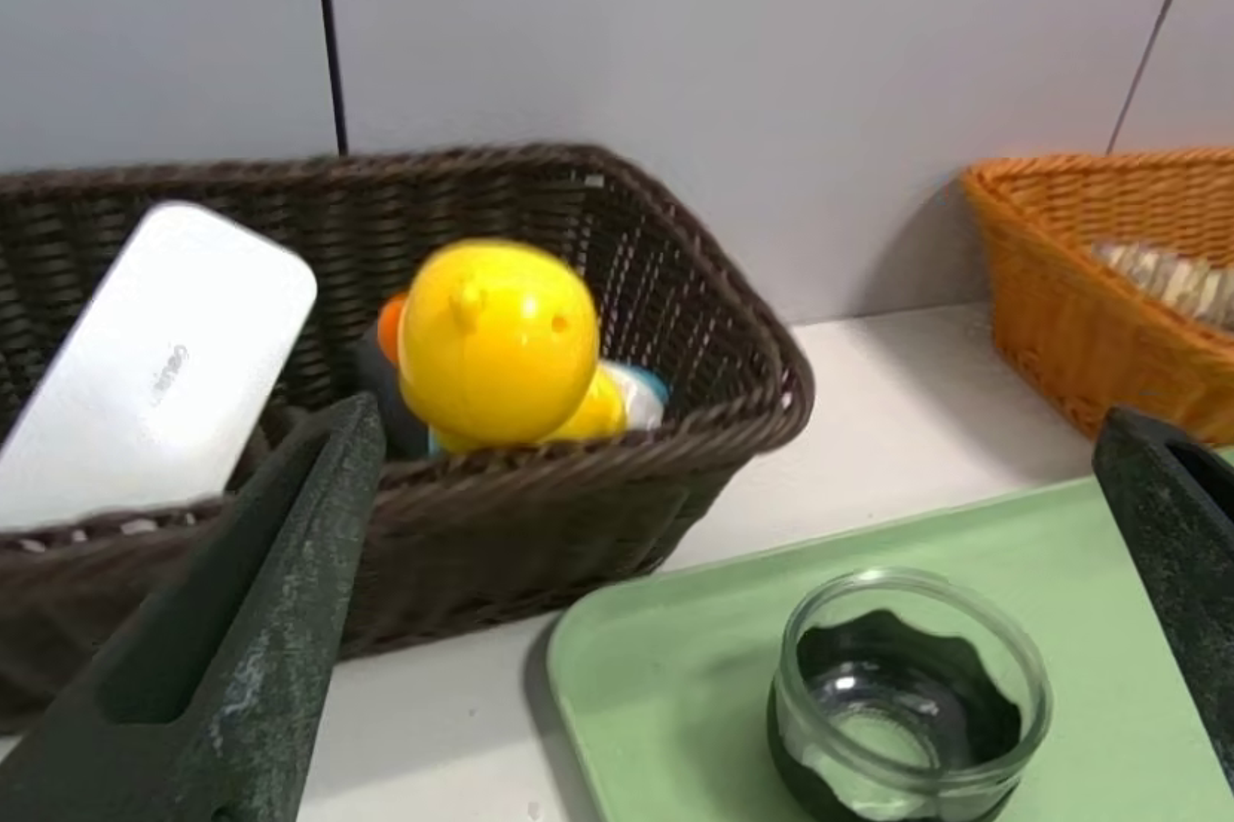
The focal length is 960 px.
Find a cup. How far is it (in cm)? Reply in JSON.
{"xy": [910, 694], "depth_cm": 31.3}
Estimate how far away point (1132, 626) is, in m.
0.36
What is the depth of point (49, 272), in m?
0.35
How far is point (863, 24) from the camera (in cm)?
42.9
